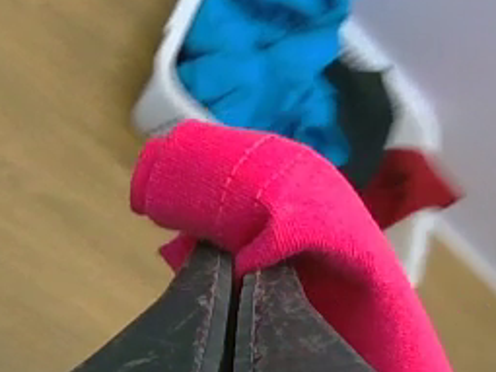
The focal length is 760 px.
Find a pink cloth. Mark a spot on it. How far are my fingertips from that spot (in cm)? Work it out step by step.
Where the fingertips would meet: at (245, 251), depth ≈ 14.9 cm
Pink cloth: at (259, 195), depth ≈ 12.8 cm
Ahead = object depth − fingertip depth = 12.8 − 14.9 = -2.1 cm
Right of the fingertips ≈ 0.3 cm
Down from the fingertips ≈ -1.2 cm
Distance = √(ahead² + right² + down²) = √((-2.1)² + 0.3² + (-1.2)²) = 2.4 cm
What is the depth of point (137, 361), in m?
0.086
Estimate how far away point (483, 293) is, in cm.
105.6
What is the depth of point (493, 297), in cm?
107.4
